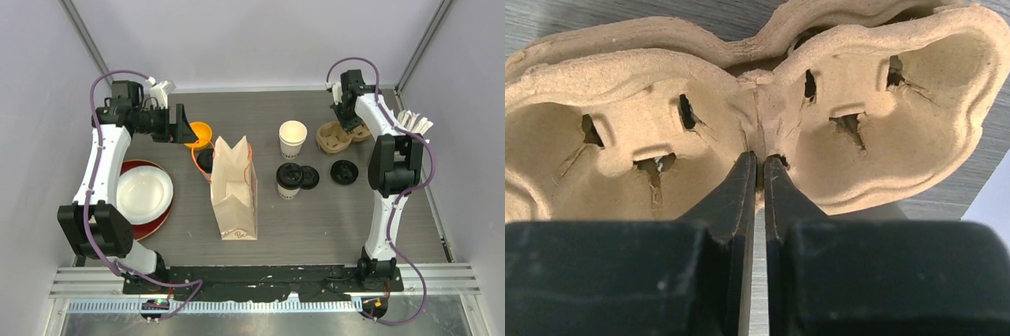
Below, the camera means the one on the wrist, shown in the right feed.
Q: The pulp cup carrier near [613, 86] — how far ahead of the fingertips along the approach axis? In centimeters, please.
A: 0.6 cm.
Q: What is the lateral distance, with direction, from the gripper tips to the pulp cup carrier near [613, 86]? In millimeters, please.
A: 51 mm to the left.
